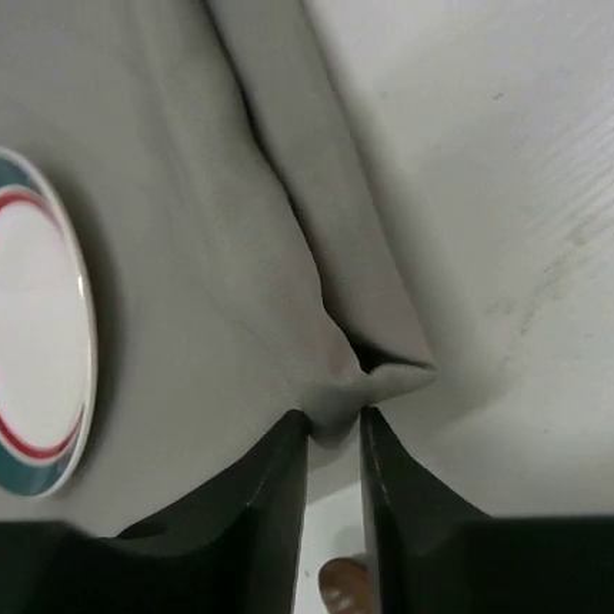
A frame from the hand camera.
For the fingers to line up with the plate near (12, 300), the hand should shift 21 cm to the left.
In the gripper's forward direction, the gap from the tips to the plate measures 16 cm.
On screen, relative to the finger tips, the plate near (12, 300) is higher.
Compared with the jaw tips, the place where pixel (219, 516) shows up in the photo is lower.
